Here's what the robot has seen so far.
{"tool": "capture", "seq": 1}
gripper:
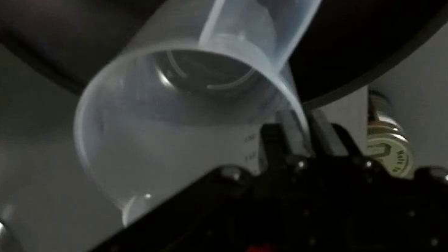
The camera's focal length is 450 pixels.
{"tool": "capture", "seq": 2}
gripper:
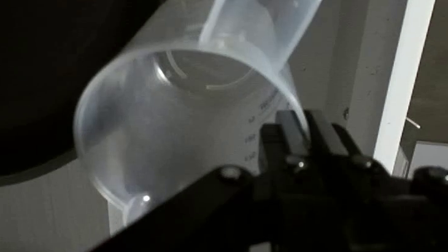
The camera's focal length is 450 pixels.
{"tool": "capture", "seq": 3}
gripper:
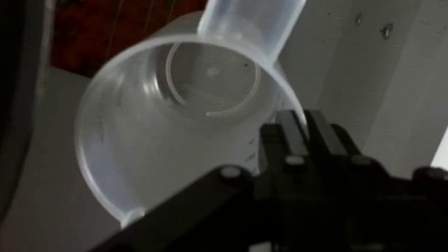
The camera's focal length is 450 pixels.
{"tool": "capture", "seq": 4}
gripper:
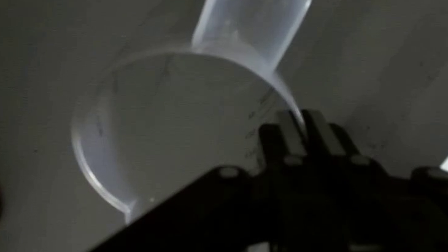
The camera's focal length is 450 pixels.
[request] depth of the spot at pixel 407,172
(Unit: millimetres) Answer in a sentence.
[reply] The distance from the camera to the spot at pixel 407,172 is 136 millimeters.
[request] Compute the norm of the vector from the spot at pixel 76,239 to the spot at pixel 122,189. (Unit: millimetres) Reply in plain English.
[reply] Straight-line distance, the spot at pixel 76,239 to the spot at pixel 122,189: 192 millimeters.
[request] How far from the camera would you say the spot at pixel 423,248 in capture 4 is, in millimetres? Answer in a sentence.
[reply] The distance between the lens and the spot at pixel 423,248 in capture 4 is 93 millimeters.
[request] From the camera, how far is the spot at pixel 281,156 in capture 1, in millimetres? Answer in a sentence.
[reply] Along the camera's viewing axis, the spot at pixel 281,156 in capture 1 is 143 millimeters out.
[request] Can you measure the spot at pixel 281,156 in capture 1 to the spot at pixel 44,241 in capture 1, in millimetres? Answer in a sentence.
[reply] The direct distance between the spot at pixel 281,156 in capture 1 and the spot at pixel 44,241 in capture 1 works out to 382 millimeters.
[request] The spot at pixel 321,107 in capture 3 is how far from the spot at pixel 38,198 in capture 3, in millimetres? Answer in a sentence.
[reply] From the spot at pixel 38,198 in capture 3 to the spot at pixel 321,107 in capture 3 it is 270 millimeters.
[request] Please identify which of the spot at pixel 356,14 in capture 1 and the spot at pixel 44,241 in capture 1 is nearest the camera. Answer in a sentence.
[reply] Looking at the spot at pixel 356,14 in capture 1 and the spot at pixel 44,241 in capture 1, the camera sits closer to the spot at pixel 356,14 in capture 1.
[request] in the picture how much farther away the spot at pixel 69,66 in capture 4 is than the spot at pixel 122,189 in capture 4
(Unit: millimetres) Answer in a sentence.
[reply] Taking the spot at pixel 122,189 in capture 4 as the reference, the spot at pixel 69,66 in capture 4 is farther away by 114 millimeters.
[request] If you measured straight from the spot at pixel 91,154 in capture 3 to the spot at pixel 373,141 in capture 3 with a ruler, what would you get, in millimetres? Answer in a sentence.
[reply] The distance of the spot at pixel 91,154 in capture 3 from the spot at pixel 373,141 in capture 3 is about 143 millimeters.
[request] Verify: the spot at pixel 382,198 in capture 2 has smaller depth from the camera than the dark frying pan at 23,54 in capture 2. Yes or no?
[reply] yes
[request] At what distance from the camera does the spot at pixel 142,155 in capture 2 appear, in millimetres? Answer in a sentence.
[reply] The estimated depth of the spot at pixel 142,155 in capture 2 from the camera is 199 millimeters.
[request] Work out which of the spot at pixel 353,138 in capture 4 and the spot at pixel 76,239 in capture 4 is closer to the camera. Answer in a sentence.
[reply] Depth-wise, of the spot at pixel 353,138 in capture 4 and the spot at pixel 76,239 in capture 4, the nearer is the spot at pixel 353,138 in capture 4.
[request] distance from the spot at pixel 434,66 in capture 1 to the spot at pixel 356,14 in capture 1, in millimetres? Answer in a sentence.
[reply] The actual distance between the spot at pixel 434,66 in capture 1 and the spot at pixel 356,14 in capture 1 is close to 280 millimeters.
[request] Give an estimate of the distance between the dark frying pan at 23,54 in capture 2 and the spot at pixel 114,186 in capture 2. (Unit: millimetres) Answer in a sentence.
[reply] From the dark frying pan at 23,54 in capture 2 to the spot at pixel 114,186 in capture 2 it is 159 millimeters.
